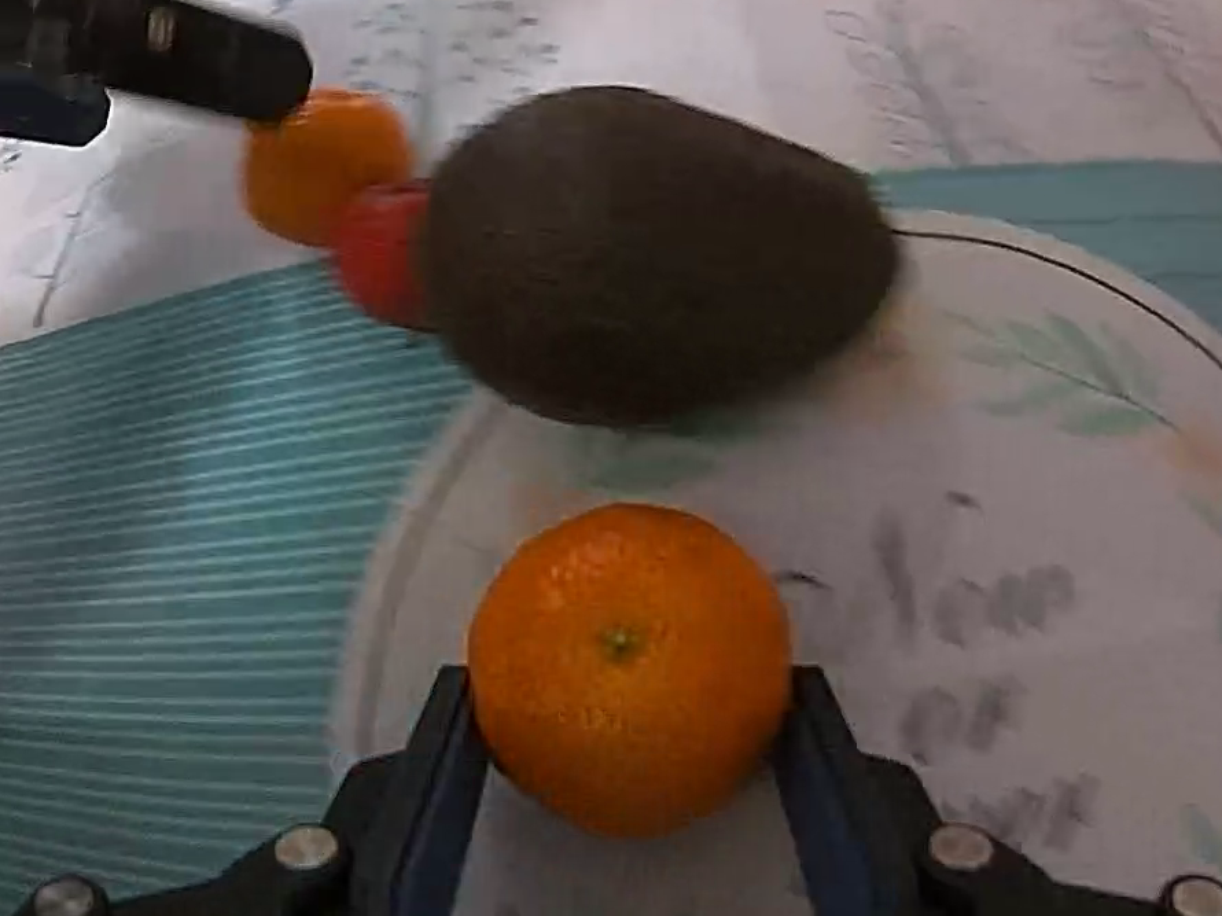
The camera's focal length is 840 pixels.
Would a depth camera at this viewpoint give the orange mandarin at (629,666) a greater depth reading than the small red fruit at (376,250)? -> No.
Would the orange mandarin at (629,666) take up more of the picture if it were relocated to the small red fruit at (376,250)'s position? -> No.
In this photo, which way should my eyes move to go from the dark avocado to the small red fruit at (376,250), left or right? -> Left.
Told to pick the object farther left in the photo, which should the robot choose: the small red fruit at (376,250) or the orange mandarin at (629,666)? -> The small red fruit.
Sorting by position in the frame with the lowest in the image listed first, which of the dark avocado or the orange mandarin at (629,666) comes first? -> The orange mandarin.
